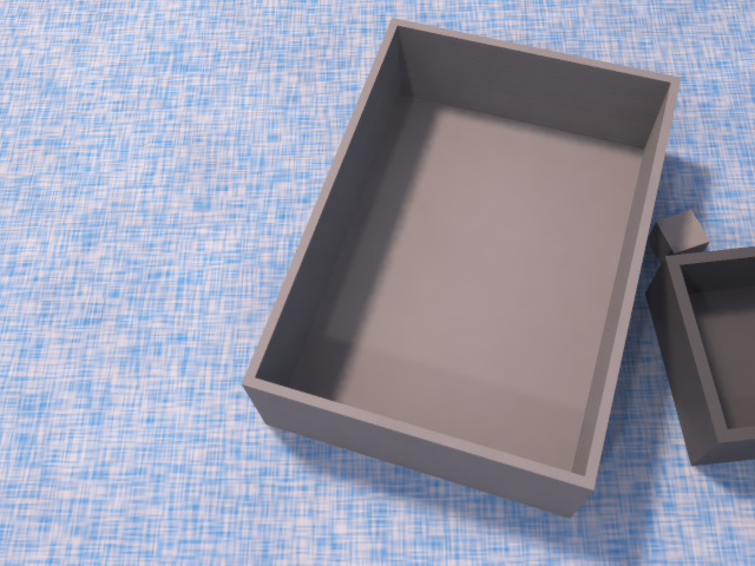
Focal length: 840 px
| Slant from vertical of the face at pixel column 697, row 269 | 0 degrees |
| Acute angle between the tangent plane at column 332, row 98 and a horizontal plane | 0 degrees |
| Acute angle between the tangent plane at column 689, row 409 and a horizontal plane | 90 degrees |
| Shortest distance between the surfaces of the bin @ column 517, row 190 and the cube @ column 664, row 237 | 0.7 cm |
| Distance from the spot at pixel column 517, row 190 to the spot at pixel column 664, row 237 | 7.8 cm |
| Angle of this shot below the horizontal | 64 degrees |
